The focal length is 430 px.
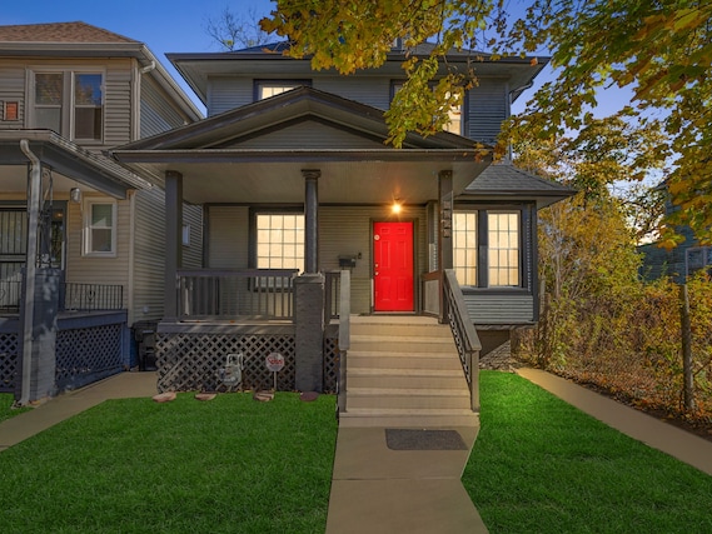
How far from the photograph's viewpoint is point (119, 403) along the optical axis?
272 inches

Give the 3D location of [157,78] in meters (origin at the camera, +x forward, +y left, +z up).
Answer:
(11.46, 5.26, 5.00)

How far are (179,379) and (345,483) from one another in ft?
15.4

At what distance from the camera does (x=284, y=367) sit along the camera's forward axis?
7.66m

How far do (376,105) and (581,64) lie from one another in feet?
22.9

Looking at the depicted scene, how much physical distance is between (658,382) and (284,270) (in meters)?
6.46

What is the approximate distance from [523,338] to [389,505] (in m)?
9.18

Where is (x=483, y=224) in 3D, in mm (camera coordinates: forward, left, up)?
(10095, -3000, 997)

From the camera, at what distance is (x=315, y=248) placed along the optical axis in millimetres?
7668

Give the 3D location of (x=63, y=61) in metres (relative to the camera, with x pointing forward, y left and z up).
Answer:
(10.63, 7.17, 5.02)

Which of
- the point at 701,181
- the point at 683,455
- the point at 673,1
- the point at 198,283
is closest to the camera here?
the point at 701,181

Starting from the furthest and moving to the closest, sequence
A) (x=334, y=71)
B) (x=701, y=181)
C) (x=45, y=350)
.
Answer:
(x=334, y=71)
(x=45, y=350)
(x=701, y=181)

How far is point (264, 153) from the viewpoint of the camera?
24.4 ft

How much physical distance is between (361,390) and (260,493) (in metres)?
2.71

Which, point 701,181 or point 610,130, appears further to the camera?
point 610,130

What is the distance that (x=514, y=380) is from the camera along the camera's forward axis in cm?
858

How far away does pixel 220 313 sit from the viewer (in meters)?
9.13

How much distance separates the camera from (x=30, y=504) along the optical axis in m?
3.67

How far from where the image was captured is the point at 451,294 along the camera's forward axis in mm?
7288

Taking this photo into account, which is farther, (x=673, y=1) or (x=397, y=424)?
(x=397, y=424)

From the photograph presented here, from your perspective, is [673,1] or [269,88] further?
[269,88]

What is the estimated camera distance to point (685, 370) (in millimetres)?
6135

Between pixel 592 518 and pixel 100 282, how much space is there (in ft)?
34.6
